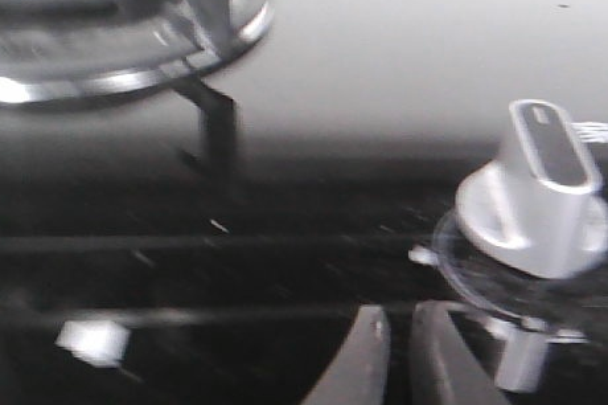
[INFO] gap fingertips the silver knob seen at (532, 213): 7 cm.
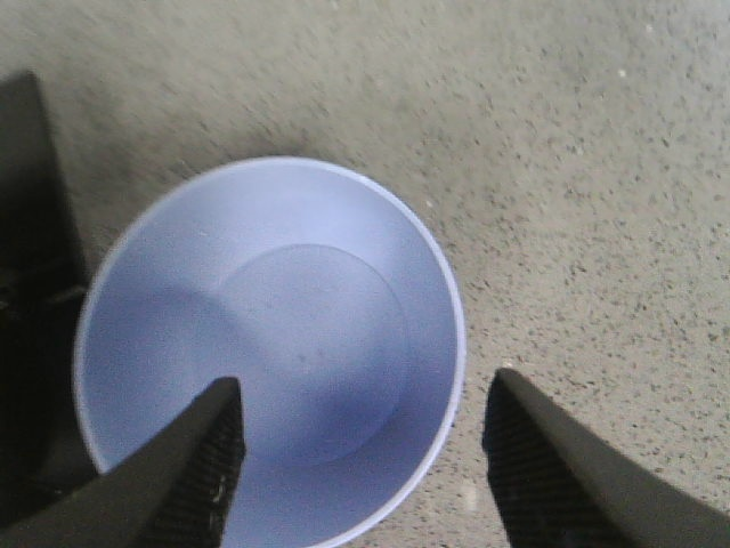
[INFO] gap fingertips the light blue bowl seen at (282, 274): 18 cm.
